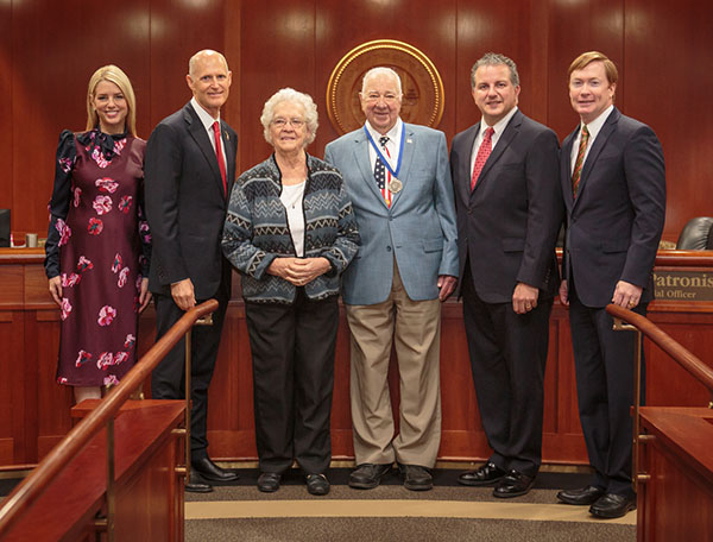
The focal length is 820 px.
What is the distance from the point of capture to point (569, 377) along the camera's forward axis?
3.73 meters

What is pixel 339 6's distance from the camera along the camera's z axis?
274 inches

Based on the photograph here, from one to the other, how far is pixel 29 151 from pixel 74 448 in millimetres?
6149

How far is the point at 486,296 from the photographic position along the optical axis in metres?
3.39

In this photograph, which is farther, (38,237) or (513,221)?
(38,237)

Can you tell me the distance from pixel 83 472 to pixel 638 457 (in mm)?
1658

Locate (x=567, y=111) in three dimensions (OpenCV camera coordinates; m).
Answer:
(1.80, -1.36, 6.96)

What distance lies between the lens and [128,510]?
6.65 feet

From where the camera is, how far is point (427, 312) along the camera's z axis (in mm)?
3480

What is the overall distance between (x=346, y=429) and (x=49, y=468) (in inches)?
93.6

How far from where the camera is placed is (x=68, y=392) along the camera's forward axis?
371 cm

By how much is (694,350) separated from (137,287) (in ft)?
8.08

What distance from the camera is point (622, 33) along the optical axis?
7070 mm

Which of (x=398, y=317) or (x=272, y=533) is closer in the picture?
(x=272, y=533)

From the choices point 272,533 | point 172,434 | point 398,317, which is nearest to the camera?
point 172,434

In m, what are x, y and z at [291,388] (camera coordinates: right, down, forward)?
(-0.27, 0.49, 3.46)

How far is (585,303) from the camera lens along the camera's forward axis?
3.16 metres

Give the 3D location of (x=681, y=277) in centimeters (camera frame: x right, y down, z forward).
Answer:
(144, 3, 361)

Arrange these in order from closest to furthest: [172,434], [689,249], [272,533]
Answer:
[172,434] → [272,533] → [689,249]

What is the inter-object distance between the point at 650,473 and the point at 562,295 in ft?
3.14

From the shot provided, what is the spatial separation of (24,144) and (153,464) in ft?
18.5

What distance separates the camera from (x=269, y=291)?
3299 millimetres

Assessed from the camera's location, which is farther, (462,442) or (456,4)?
(456,4)
